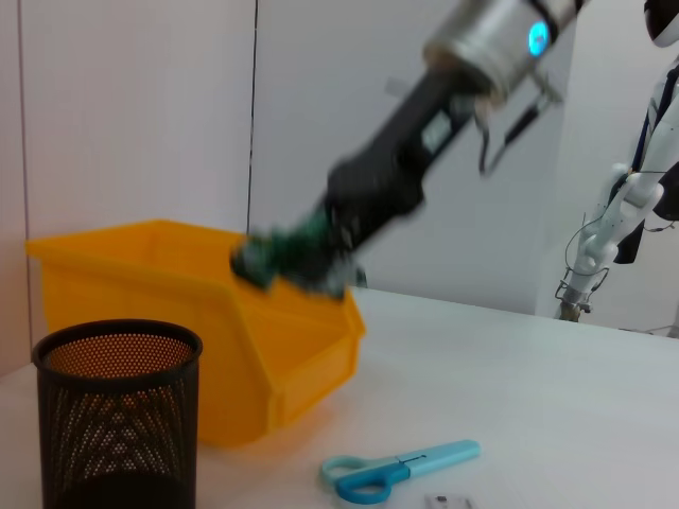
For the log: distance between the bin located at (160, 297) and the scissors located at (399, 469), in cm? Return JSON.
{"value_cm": 18.9}
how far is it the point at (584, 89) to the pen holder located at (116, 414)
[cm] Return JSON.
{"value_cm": 215.8}
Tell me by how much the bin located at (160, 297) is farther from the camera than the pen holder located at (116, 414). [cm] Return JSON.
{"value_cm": 12.2}
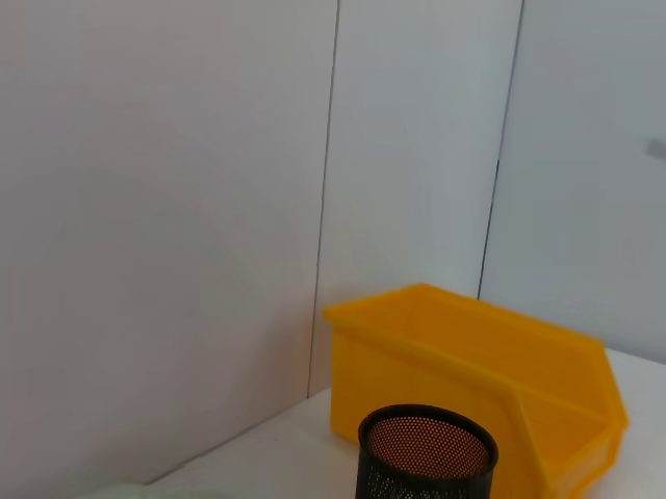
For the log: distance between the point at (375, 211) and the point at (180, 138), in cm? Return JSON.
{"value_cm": 27.4}
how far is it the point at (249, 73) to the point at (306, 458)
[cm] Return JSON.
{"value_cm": 31.6}
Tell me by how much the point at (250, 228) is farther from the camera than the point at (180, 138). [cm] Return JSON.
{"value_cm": 7.8}
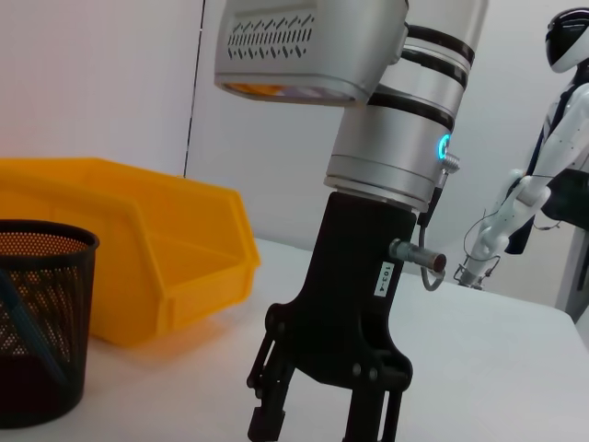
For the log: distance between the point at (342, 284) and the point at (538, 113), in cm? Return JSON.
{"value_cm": 214.2}
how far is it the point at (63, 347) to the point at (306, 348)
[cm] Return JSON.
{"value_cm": 15.5}
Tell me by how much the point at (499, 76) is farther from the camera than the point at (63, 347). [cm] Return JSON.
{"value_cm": 183.1}
